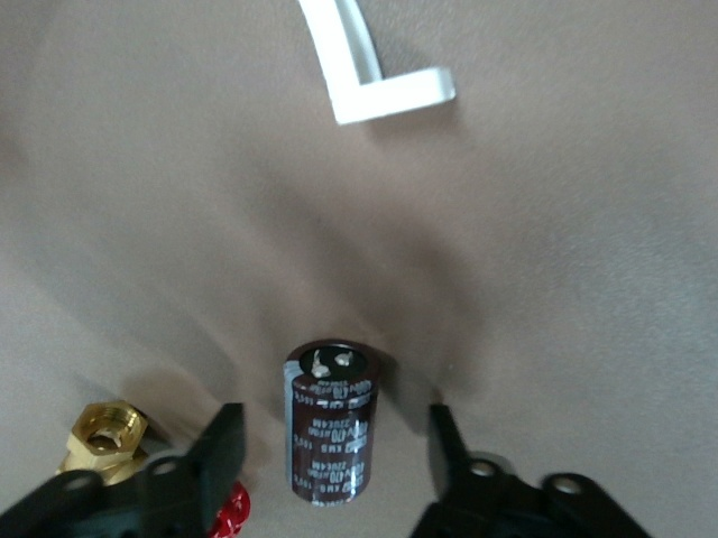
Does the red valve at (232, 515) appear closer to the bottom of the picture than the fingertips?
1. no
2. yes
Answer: 2
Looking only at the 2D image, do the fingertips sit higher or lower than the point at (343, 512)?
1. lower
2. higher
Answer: 2
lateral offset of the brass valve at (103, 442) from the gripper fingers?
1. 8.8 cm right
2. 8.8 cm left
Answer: 2
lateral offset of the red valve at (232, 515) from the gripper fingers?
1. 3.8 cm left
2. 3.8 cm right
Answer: 1
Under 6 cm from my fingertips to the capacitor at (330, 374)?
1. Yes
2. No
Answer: 1
